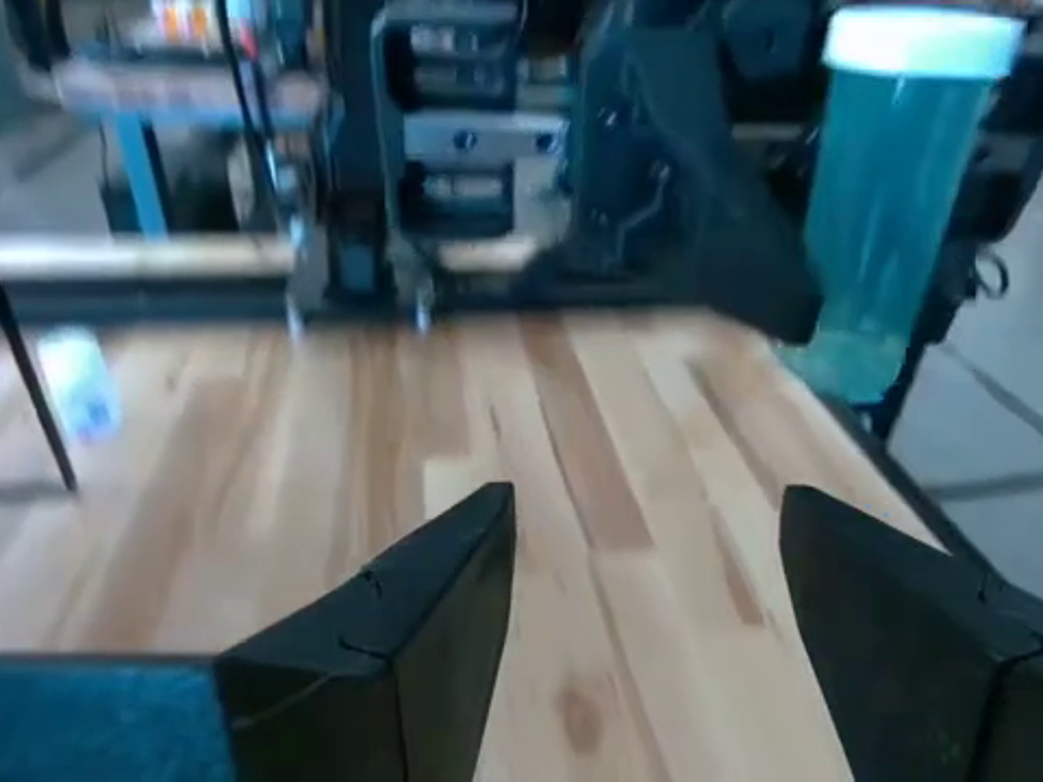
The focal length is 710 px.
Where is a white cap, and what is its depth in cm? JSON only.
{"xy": [889, 40], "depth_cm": 10.6}
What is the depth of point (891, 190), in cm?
11.5
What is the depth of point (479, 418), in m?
0.51
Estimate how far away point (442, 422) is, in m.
0.50
